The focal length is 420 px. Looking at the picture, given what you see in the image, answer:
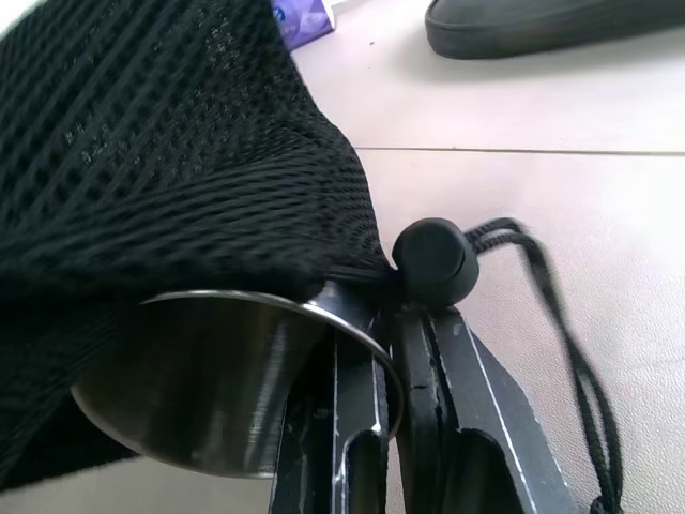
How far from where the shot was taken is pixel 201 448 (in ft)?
0.32

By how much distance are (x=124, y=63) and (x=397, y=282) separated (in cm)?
5.9

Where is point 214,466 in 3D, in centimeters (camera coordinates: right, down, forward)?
(-2.9, 4.9, 9.8)

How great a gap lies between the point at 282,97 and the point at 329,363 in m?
0.05

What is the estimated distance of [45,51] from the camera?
0.06 m

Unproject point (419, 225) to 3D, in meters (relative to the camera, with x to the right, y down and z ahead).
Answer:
(0.016, -0.006, 0.084)

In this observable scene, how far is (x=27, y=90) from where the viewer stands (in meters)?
0.06

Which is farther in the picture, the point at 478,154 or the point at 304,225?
the point at 478,154

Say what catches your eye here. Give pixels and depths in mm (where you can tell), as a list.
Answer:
- metal cup (214,375)
- black drawstring pouch (161,138): 65 mm

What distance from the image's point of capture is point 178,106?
0.227 feet

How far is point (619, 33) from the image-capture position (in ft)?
0.66

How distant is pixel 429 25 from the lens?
0.929 ft

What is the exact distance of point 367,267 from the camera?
2.94 inches

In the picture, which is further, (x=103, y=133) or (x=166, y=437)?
(x=166, y=437)

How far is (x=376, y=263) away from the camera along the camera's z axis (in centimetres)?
7.7

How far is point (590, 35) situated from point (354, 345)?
22.3cm

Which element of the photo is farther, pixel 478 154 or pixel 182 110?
pixel 478 154
